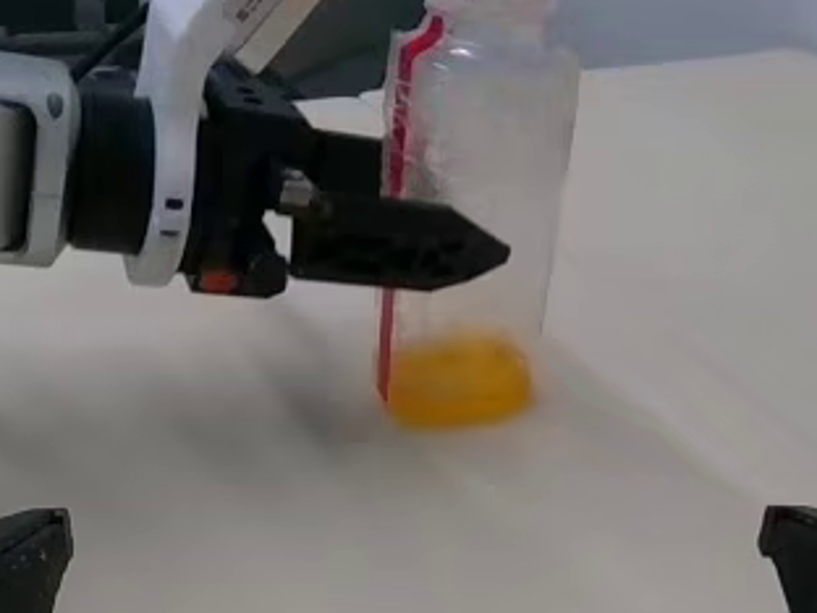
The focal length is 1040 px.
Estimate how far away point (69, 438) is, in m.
0.364
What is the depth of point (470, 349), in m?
0.367
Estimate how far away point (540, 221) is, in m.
0.344
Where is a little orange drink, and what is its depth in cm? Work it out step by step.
Location: (454, 378)
Edge pixels: (386, 181), (562, 188)
Span in the image = √((562 − 386)² + (188 − 181)²) = 176 px
Actual span ≈ 5.8 cm
Depth = focal length × actual span / span in the image = 1040 × 5.8 / 176 = 34.3 cm
